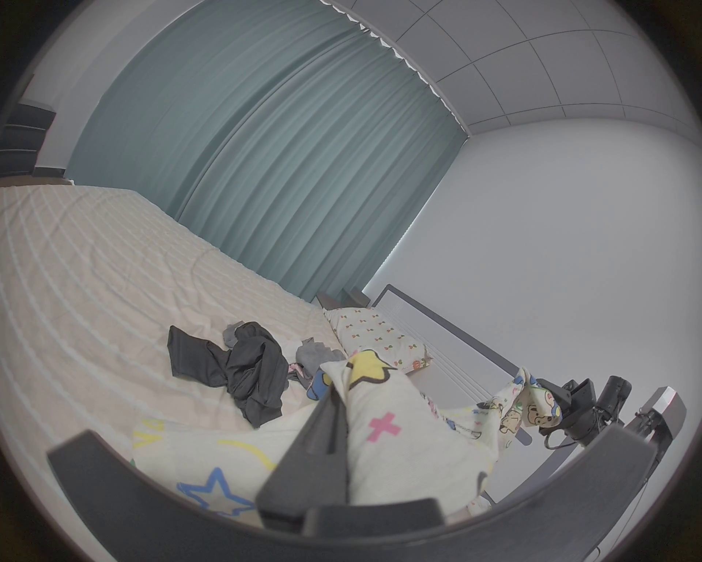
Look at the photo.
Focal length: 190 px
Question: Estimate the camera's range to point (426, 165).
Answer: I'd estimate 1652 mm.

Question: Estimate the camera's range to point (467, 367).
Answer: I'd estimate 722 mm.

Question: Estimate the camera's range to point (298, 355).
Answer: I'd estimate 568 mm.

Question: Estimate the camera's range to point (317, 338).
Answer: I'd estimate 897 mm.

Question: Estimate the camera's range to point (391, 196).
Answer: I'd estimate 1639 mm.

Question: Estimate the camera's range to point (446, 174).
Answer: I'd estimate 1727 mm.

